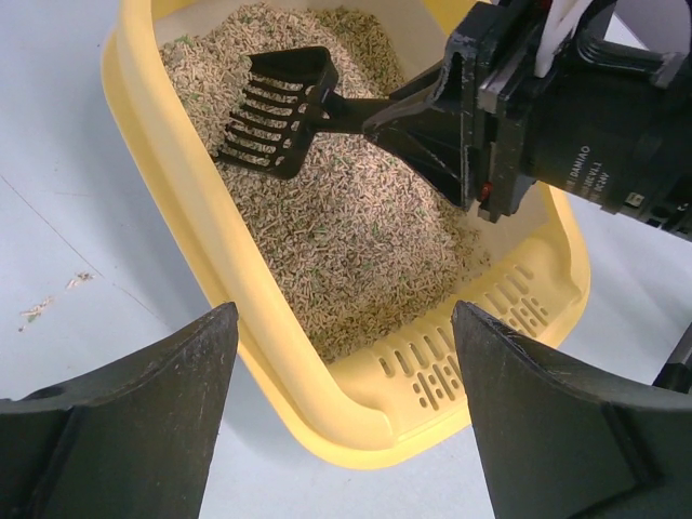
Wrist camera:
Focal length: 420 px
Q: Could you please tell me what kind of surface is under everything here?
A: It is a smooth, pale grey or whitish surface with a few loose crumbs on it.
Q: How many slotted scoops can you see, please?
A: One scoop.
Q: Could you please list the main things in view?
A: A yellow litter box filled with pellet litter, a black slotted scoop, a black robot arm or gripper, and two dark gripper fingers at the bottom edge.
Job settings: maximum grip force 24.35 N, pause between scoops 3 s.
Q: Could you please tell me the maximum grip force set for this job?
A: 24.35 N
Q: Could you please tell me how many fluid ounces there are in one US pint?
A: There are 16 US fluid ounces in one US pint.
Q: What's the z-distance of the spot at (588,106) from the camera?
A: 0.148 metres
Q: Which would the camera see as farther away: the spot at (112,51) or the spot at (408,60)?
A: The spot at (408,60)
